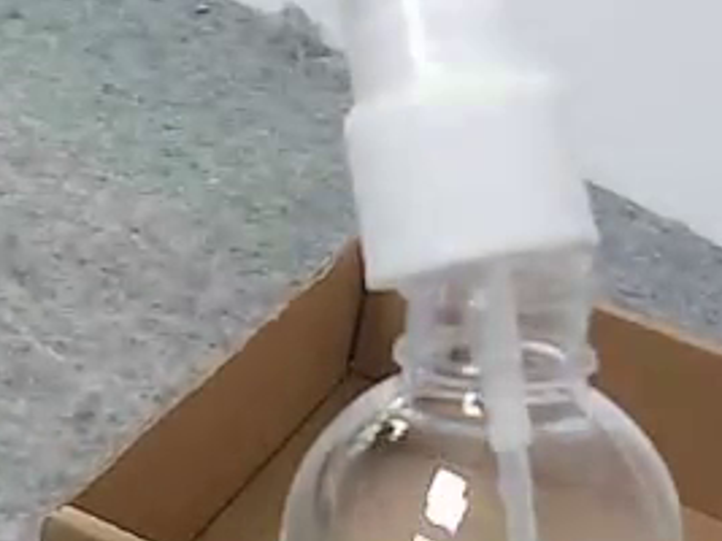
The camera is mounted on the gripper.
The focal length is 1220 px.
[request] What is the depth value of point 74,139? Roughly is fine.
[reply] 49 cm
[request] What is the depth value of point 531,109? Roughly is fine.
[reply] 11 cm
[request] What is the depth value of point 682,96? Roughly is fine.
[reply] 54 cm
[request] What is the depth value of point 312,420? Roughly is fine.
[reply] 38 cm
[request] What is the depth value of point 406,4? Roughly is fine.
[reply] 11 cm
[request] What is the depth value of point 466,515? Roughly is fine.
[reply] 11 cm
